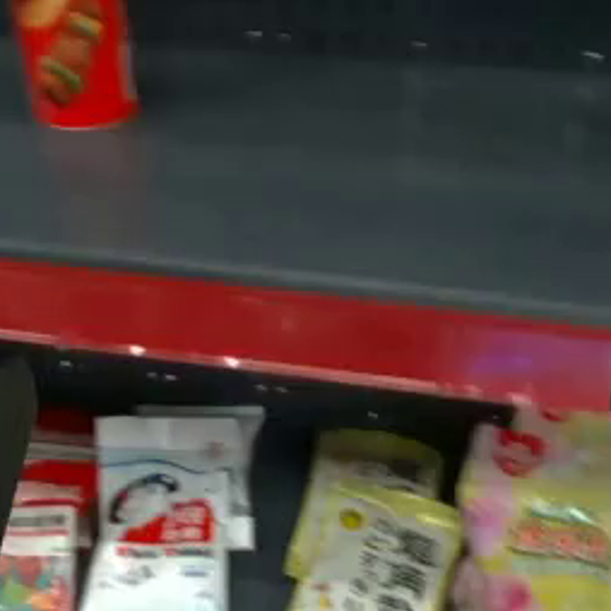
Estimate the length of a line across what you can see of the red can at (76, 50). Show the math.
Real span ~ 6.2 cm
Endpoints: (25, 56), (128, 46)
Apparent span = sqrt((128 - 25)**2 + (56 - 46)**2) = 103 px
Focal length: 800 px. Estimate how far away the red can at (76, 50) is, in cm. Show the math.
Depth = focal length * real span / apparent span = 800 * 6.2 / 103 = 48.2 cm
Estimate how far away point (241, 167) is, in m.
0.47
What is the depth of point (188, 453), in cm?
79.8
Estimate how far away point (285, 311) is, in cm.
37.7
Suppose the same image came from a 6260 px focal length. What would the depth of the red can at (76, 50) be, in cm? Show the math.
Depth = focal length * real span / apparent span = 6260 * 6.2 / 103 = 376.8 cm
